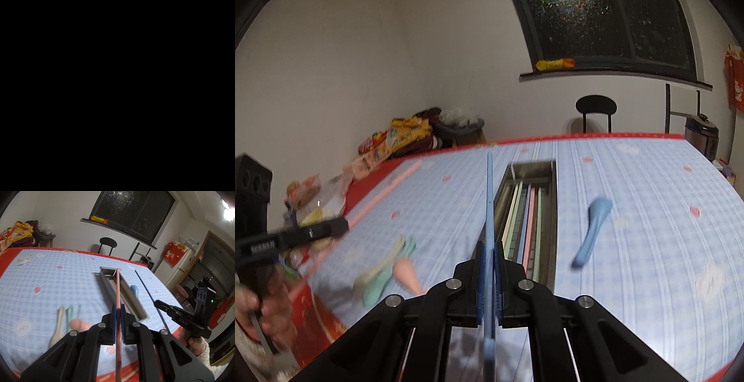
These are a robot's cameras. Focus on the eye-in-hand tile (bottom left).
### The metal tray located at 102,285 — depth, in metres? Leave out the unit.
0.377

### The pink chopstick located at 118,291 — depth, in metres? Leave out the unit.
0.151

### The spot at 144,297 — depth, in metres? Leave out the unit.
0.433

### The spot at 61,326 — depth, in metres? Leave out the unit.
0.181

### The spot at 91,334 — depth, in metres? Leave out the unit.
0.063

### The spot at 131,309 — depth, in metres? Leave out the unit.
0.330

